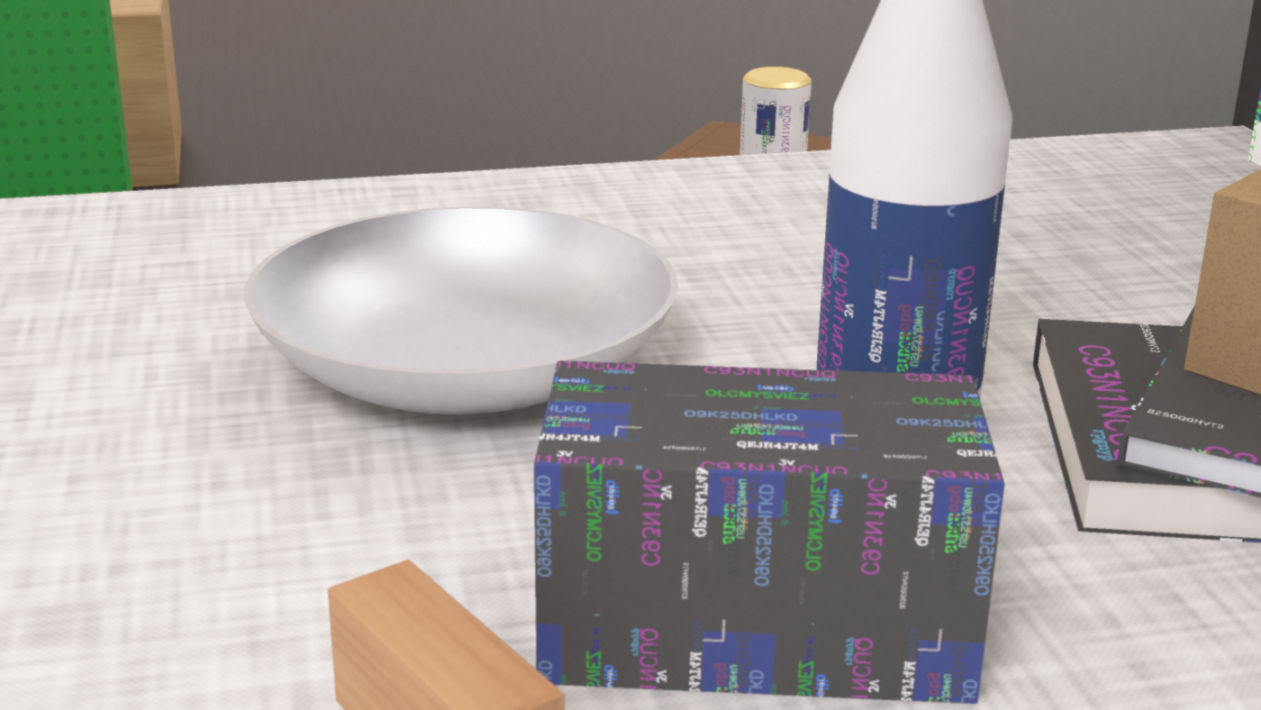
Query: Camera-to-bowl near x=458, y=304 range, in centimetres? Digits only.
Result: 74.4
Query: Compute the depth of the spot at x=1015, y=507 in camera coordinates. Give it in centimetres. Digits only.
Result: 60.1
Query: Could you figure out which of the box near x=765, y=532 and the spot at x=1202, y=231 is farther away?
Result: spot at x=1202, y=231
